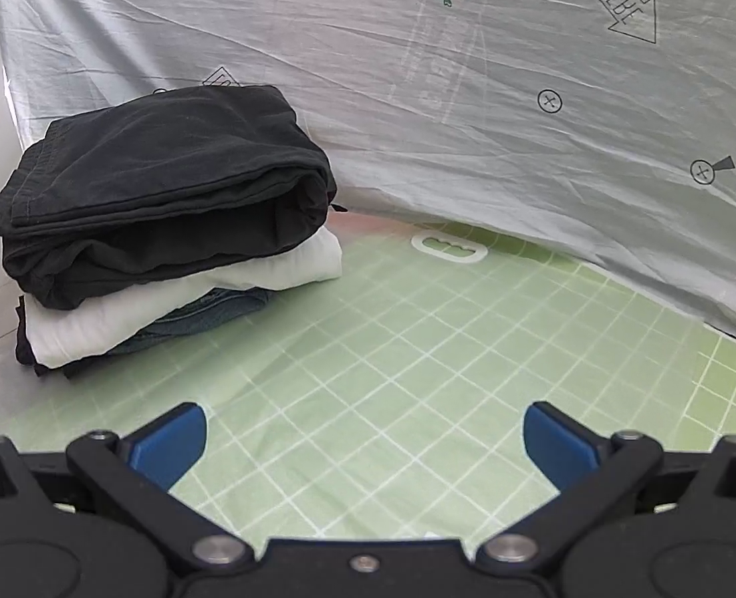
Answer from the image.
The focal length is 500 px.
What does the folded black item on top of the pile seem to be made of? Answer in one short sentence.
It seems to be made of woven fabric.

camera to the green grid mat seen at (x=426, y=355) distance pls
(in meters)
0.489 m.

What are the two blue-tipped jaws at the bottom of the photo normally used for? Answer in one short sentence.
They are normally used for gripping and picking up objects.

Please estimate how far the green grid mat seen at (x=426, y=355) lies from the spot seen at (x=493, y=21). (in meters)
Straight line: 0.390 m.

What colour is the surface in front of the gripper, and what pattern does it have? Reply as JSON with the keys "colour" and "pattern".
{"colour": "light green", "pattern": "grid of white lines"}

